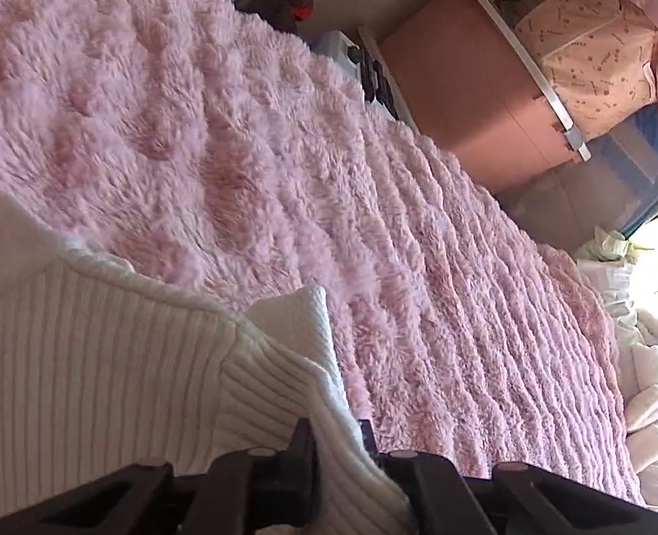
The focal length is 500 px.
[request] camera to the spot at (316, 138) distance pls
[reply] 22.0in.
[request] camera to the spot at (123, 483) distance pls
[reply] 3.4in.
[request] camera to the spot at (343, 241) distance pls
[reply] 18.7in.
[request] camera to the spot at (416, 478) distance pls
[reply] 3.6in.
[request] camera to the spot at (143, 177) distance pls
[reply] 12.2in.
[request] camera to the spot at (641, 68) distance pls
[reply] 40.0in.
